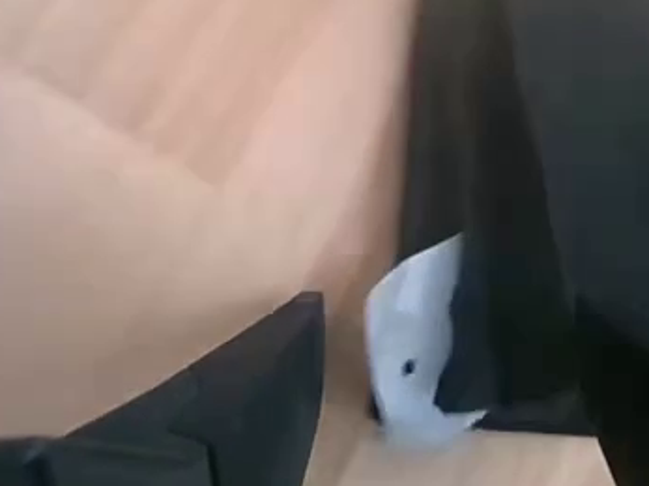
[INFO] more distant: point <17, 460> or point <374, 0>: point <374, 0>
[INFO] point <70, 275> or point <475, 142> farther away: point <475, 142>
[INFO] more distant of point <116, 90> / point <595, 49>: point <595, 49>
[INFO] lens-to-point <53, 214> distance: 9.1 centimeters
[INFO] Distance (point <116, 90>, point <374, 0>): 5.0 centimeters
[INFO] point <53, 214> / point <475, 142> distance: 7.3 centimeters
